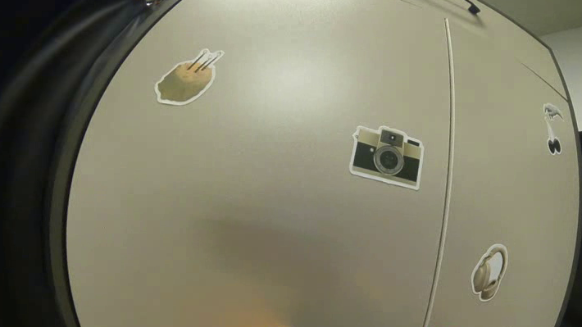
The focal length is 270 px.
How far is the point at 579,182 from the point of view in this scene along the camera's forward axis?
0.610 feet

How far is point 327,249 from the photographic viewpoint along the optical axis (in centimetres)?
14.1

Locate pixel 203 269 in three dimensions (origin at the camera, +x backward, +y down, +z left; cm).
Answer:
(-13.2, 6.3, 5.3)

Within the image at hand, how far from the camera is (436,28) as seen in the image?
201 millimetres

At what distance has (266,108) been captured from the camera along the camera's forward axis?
15.9cm

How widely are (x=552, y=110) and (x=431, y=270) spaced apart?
0.974 ft

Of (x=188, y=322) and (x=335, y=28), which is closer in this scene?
(x=188, y=322)

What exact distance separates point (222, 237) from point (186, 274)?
0.112 ft

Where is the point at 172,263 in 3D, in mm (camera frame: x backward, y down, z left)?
(-131, 59, 72)

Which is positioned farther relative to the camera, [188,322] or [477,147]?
[477,147]

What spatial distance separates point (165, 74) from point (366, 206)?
16.8 centimetres

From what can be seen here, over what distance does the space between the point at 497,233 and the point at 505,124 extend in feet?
0.38

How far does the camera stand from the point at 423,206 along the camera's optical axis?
0.503ft

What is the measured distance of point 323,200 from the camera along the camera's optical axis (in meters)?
0.15

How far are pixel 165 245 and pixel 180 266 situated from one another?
1.6 centimetres

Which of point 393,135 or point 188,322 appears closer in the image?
point 188,322

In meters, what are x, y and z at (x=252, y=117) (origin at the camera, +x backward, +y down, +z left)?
(-0.156, -0.032, 0.024)

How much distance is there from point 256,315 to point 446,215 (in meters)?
0.15

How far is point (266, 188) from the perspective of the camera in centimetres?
14.7

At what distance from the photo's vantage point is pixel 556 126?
19.8 cm

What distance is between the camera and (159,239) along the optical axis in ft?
0.44
